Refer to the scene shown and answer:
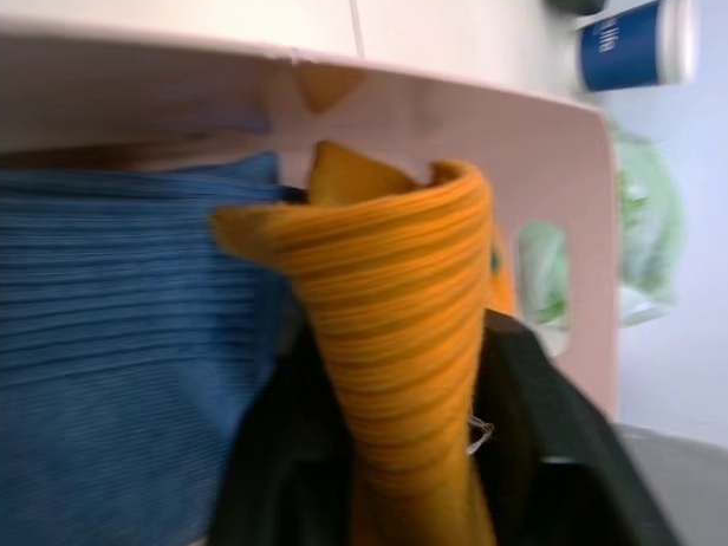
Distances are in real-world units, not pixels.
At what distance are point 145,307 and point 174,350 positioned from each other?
1.3 cm

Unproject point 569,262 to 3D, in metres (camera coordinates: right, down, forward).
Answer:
(0.103, -0.005, 0.230)

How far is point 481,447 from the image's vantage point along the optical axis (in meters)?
0.067

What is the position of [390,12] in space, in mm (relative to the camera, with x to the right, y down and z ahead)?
(14, -134, 235)

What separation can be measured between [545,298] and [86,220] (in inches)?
8.45

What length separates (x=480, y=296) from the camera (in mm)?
64

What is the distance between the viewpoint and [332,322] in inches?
2.21

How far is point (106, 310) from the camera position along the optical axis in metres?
0.106

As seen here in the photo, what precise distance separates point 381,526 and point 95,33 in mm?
75

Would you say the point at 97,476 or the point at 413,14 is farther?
the point at 413,14

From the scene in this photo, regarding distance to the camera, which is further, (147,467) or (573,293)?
(573,293)

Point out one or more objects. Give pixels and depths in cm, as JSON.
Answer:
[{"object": "light blue socks", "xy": [119, 344], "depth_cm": 10.7}, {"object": "folded mustard orange socks", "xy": [397, 331], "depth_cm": 5.4}]

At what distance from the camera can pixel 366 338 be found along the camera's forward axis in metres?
0.055

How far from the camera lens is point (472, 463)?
0.065 meters

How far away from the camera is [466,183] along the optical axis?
0.061 m

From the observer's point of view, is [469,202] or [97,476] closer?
[469,202]

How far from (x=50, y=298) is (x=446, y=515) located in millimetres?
93

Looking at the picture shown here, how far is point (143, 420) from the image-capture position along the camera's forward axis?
110mm
